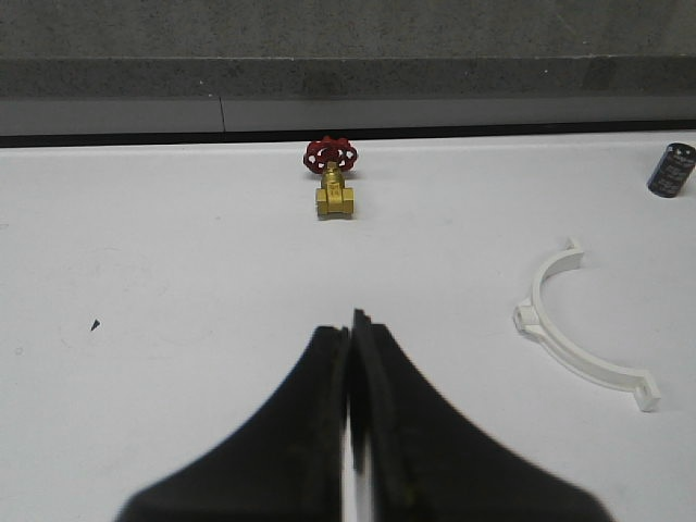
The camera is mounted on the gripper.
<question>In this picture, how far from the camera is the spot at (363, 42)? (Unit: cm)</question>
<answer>About 52.5 cm.</answer>
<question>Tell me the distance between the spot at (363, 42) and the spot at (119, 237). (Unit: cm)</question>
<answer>About 29.3 cm.</answer>
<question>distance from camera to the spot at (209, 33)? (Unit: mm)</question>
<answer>About 527 mm.</answer>
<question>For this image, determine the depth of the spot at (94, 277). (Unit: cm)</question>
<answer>About 42.9 cm.</answer>
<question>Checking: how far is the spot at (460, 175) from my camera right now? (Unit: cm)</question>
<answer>About 53.7 cm.</answer>
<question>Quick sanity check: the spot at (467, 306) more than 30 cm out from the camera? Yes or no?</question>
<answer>Yes.</answer>
